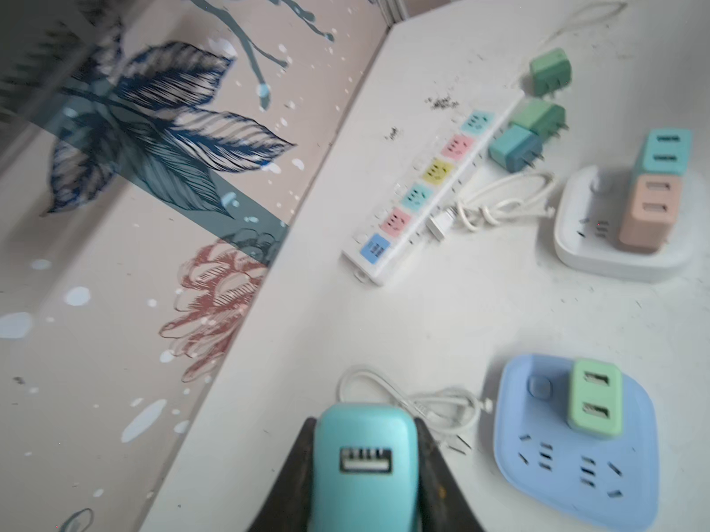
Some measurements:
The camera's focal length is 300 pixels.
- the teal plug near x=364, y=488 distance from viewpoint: 7.0 cm.
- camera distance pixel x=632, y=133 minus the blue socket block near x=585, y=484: 10.9 cm.
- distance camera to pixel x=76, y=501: 41.9 cm.
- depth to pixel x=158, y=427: 48.1 cm.
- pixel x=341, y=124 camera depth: 67.1 cm.
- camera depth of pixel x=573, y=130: 34.7 cm.
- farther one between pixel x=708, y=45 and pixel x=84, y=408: Pixel x=84, y=408.
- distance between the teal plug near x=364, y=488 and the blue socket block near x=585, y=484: 22.2 cm.
